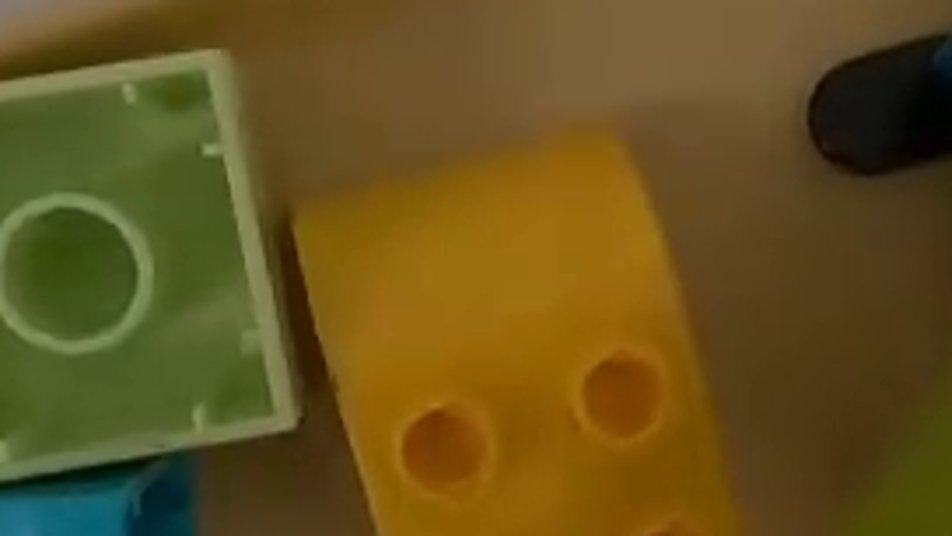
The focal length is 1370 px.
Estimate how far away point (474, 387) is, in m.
0.123
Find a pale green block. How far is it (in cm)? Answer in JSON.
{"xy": [68, 268], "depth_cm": 11.9}
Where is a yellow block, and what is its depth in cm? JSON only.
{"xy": [551, 460], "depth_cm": 12.4}
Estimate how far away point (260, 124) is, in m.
0.136
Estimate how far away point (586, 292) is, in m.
0.124
